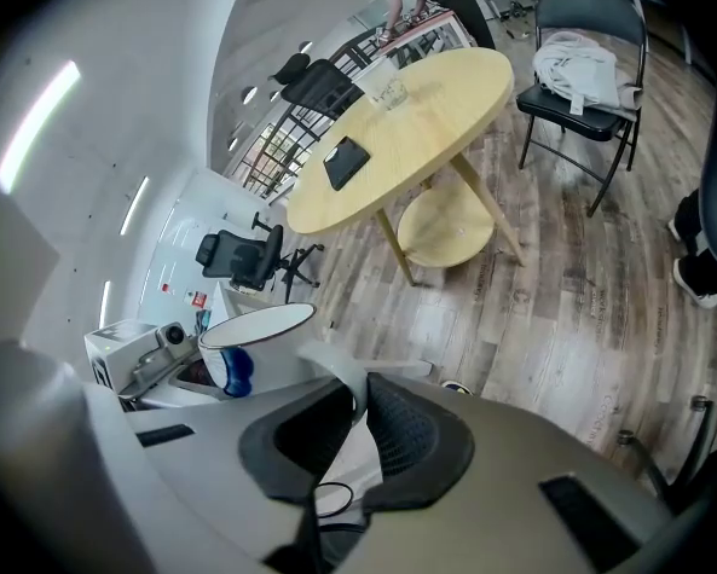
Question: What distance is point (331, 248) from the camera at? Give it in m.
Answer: 1.639

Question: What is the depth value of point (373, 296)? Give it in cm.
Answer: 113.9

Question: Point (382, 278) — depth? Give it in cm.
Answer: 112.5

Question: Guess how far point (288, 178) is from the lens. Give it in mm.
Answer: 3885

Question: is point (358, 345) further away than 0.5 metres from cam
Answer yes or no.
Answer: Yes.

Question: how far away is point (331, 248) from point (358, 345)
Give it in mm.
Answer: 927

